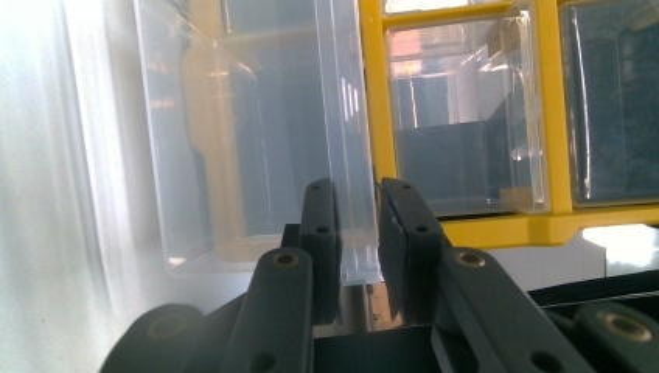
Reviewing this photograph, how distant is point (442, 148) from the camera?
201 millimetres

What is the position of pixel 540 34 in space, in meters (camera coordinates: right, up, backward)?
(0.116, 0.083, -0.184)

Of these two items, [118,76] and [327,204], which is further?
[118,76]

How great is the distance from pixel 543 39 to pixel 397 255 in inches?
6.92

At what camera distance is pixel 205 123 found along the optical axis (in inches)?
6.54

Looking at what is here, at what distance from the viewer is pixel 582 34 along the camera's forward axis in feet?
0.611

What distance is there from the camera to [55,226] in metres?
0.107

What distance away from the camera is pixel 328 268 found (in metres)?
0.077

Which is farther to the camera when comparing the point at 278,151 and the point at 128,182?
the point at 278,151

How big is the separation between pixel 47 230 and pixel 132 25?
9.7 cm

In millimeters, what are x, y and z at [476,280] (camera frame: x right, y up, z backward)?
(28, -18, -63)

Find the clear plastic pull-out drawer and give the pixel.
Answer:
[257,140]

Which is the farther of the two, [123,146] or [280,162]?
[280,162]

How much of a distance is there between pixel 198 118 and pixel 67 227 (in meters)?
0.074

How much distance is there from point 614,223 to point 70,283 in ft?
0.825

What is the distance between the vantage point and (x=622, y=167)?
0.612 feet

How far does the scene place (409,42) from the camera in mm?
204

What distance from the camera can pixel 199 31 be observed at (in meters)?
0.149
